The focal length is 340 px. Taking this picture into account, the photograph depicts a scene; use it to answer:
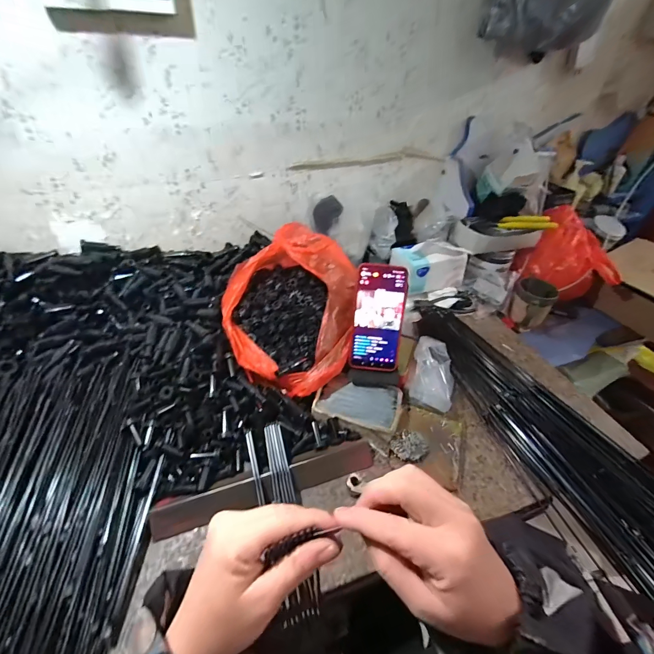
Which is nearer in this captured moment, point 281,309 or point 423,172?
point 281,309

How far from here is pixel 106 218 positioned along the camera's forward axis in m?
0.66

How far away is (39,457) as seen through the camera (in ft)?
1.36

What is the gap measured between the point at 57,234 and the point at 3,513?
1.637 feet

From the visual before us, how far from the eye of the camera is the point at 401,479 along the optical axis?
225mm

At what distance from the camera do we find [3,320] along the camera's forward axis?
1.850ft

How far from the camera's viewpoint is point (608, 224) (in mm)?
905

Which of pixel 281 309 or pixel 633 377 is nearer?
pixel 281 309

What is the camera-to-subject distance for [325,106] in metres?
0.67

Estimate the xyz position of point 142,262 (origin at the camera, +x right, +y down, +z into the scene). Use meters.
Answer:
(-0.369, -0.130, 0.682)

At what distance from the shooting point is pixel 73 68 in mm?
512

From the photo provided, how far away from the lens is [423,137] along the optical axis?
2.544 ft

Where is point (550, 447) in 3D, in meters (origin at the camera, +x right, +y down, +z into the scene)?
(0.330, 0.178, 0.502)

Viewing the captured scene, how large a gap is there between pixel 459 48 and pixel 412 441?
0.77m

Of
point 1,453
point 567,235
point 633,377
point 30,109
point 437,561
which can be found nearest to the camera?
point 437,561

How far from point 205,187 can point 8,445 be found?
53.2 cm

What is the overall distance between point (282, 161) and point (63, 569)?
71.3cm

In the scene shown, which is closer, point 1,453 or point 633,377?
point 1,453

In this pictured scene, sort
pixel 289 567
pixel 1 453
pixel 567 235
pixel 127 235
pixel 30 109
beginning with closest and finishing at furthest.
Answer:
pixel 289 567 < pixel 1 453 < pixel 30 109 < pixel 127 235 < pixel 567 235

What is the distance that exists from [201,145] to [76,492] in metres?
0.59

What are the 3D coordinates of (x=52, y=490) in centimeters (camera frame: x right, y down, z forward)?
(-31.7, 18.9, 39.2)

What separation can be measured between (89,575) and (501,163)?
3.569 ft

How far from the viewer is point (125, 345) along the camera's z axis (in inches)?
22.46
